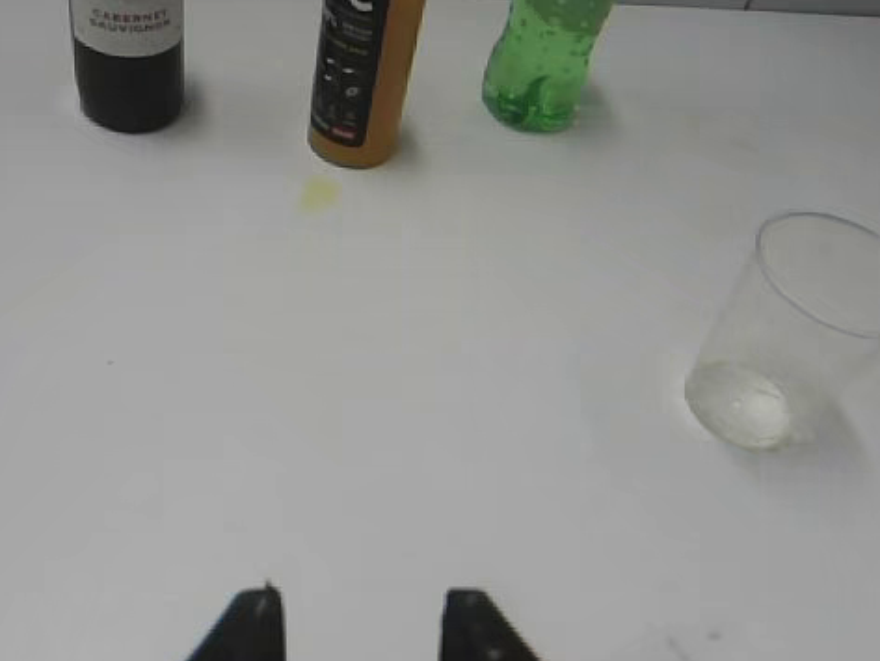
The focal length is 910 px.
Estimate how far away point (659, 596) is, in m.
0.376
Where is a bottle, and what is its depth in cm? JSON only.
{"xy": [129, 75], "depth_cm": 49.3}
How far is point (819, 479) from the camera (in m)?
0.421
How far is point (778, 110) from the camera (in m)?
0.606
